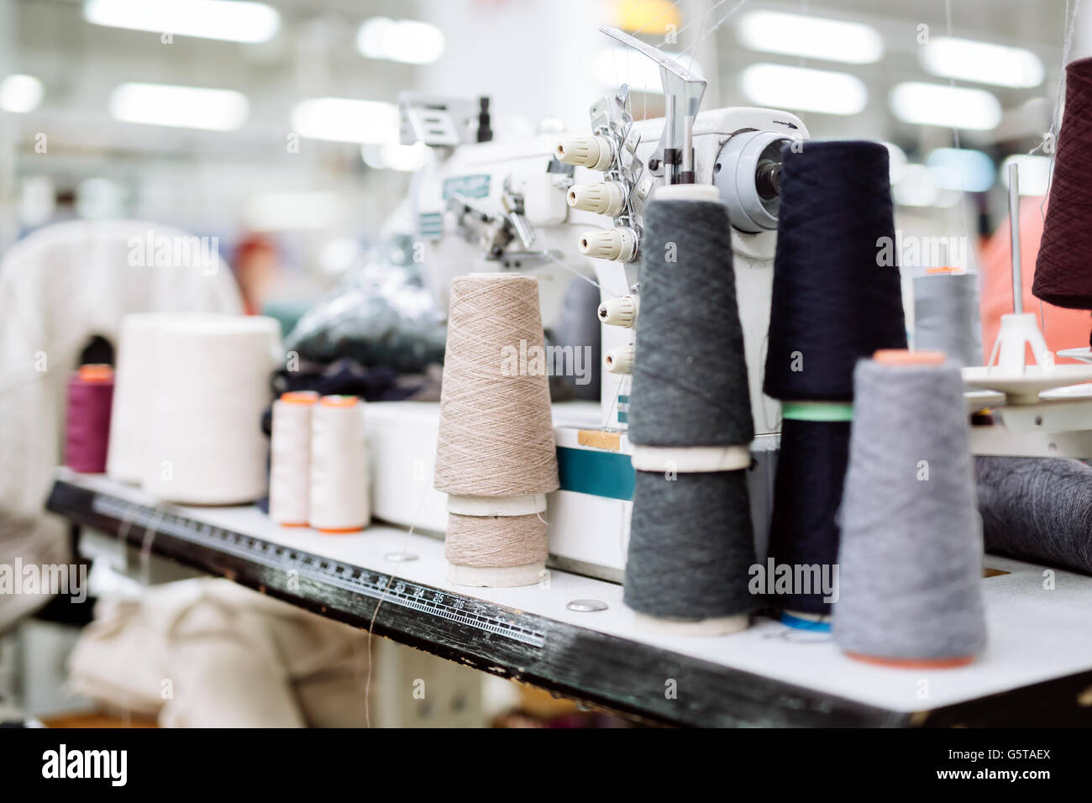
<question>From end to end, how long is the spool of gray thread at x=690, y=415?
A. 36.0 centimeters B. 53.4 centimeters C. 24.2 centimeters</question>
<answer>C</answer>
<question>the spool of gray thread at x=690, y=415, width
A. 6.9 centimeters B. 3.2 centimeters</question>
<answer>A</answer>
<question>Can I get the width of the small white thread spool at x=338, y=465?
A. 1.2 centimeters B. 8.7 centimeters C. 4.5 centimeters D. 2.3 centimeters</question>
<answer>C</answer>
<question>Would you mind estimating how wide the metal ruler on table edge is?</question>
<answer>1.8 centimeters</answer>
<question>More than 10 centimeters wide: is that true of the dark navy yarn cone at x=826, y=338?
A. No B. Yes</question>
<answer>A</answer>
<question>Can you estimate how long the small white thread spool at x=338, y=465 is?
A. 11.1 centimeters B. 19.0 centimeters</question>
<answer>A</answer>
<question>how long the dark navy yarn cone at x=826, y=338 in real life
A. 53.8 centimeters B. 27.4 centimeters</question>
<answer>B</answer>
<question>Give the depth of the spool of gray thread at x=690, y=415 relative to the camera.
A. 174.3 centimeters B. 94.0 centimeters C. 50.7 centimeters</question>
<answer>B</answer>
